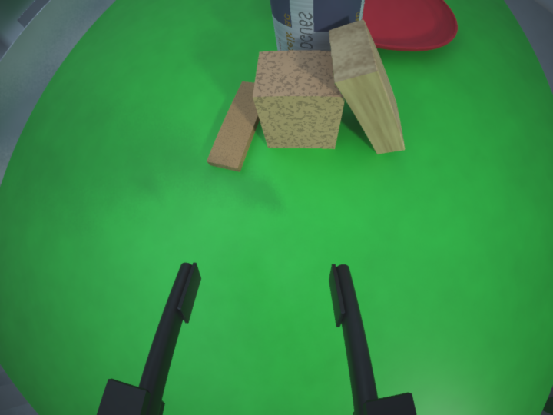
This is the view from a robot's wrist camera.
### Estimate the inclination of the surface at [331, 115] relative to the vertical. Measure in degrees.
0°.

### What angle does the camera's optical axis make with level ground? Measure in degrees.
74°.

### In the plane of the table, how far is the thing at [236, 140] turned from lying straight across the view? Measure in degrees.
73°.

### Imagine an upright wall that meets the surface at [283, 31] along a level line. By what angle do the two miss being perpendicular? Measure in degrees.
90°.

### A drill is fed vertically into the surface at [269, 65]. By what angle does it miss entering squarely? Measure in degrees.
0°.

